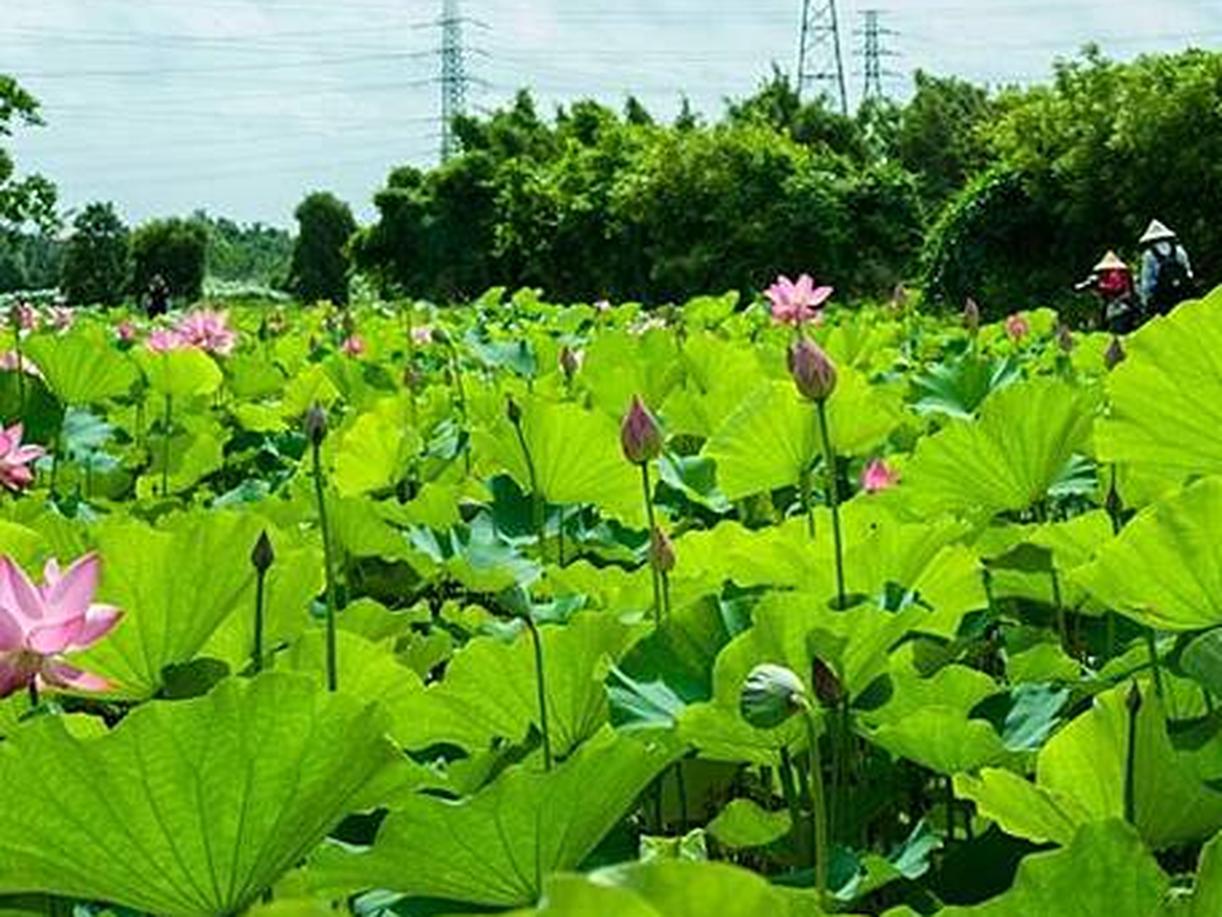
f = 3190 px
What depth would a depth sensor at the camera report for the large lotus leaf @ (x=502, y=829)? Use a full sentence.
=> The large lotus leaf @ (x=502, y=829) sits 4.39m from the camera.
distance from pixel (x=175, y=671) to the large lotus leaf @ (x=502, y=829)? Use a full sentence.
=> The direct distance between pixel (x=175, y=671) and the large lotus leaf @ (x=502, y=829) works out to 0.52m.
How far does the camera sit from the lotus flower stem @ (x=832, y=505)? Use a full sentence.
=> By my estimate, the lotus flower stem @ (x=832, y=505) is 4.50m from the camera.
How far from pixel (x=657, y=679) is the lotus flower stem @ (x=832, y=505)? Use a full sentence.
=> Measured point to point, the lotus flower stem @ (x=832, y=505) and pixel (x=657, y=679) are 0.35m apart.
Report the depth value at pixel (x=657, y=679). Use a full sentence.
=> Seen from the camera, pixel (x=657, y=679) lies at a depth of 4.47m.
What's the camera depth reading for pixel (x=698, y=636)? Use a full sentence.
=> Along the camera's viewing axis, pixel (x=698, y=636) is 4.47m out.
the depth at pixel (x=175, y=671)? Use a full sentence.
=> The scene depth at pixel (x=175, y=671) is 4.48m.
